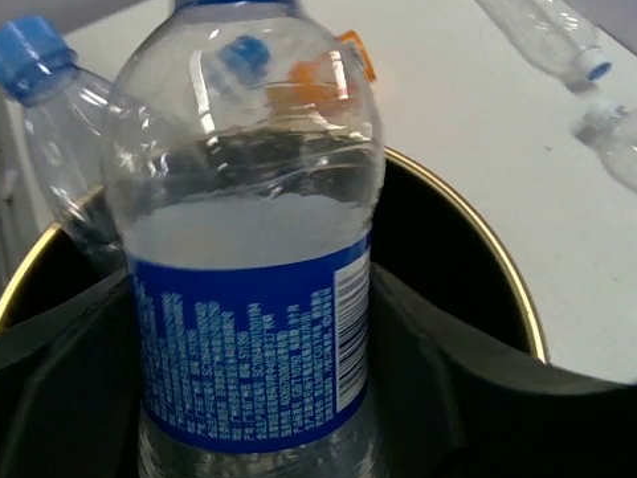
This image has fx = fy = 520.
between the point at (x=49, y=110) and the point at (x=121, y=113) which is further from camera
A) the point at (x=121, y=113) B) the point at (x=49, y=110)
B) the point at (x=49, y=110)
please estimate depth for the point at (x=547, y=131)
A) 42.7 in B) 22.6 in
B) 22.6 in
Depth check: which is nearer the camera, the point at (x=265, y=281) or the point at (x=5, y=221)?
A) the point at (x=265, y=281) B) the point at (x=5, y=221)
A) the point at (x=265, y=281)
At what distance from the camera does the point at (x=563, y=86) appear?
A) 3.5 in B) 23.6 in C) 6.6 in D) 12.5 in
B) 23.6 in
From where this photo was taken, how far away is the point at (x=403, y=412)?
A) 6.0 in B) 4.2 in C) 8.5 in D) 3.0 in
B) 4.2 in
